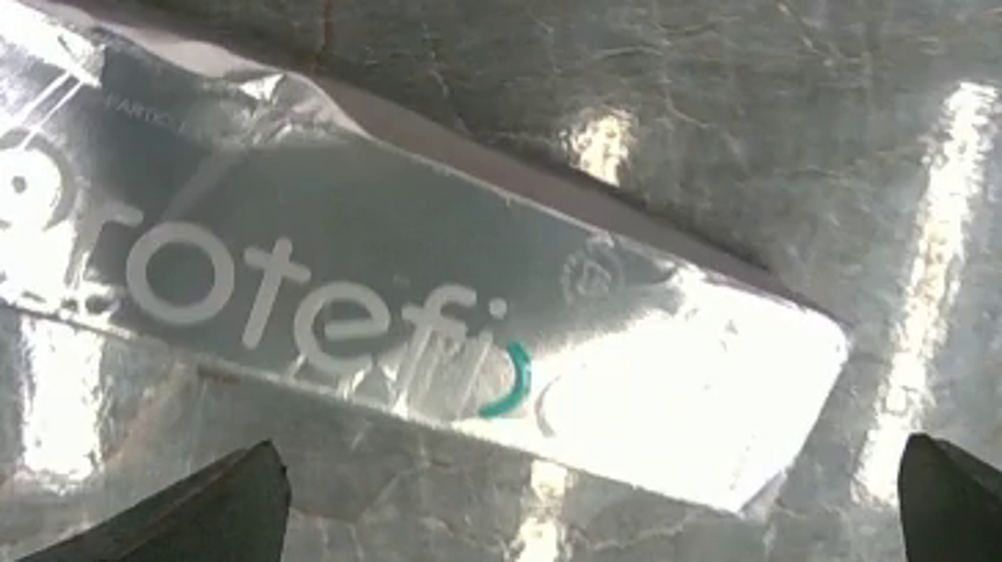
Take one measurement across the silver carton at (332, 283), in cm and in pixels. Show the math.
Real size ~ 5.0 cm
Edges: (301, 389), (386, 104)
Size in the image = sqrt((386 - 301)**2 + (389 - 104)**2) = 297 px
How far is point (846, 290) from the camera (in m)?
0.249
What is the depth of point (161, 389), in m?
0.213
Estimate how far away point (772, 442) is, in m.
0.211
